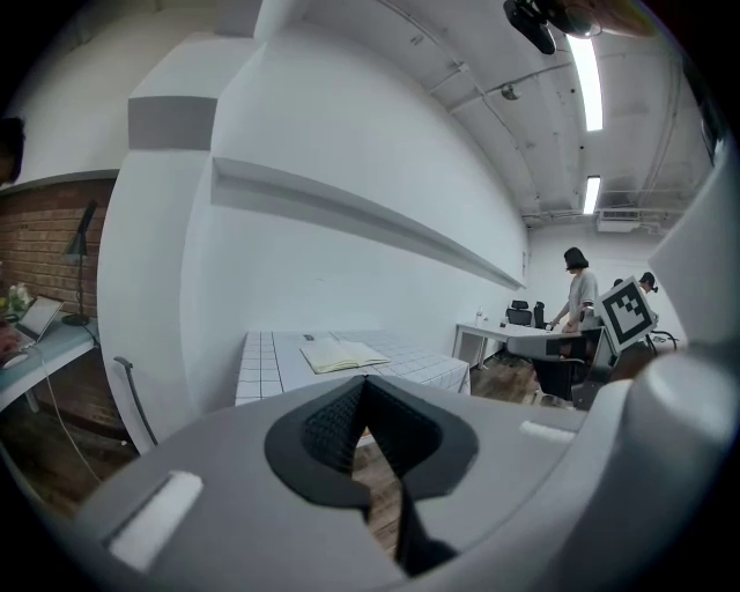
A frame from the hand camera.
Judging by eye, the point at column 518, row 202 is 2.84 meters from the camera.
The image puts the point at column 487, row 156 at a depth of 1.89 meters.
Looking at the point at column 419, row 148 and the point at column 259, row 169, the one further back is the point at column 419, row 148.
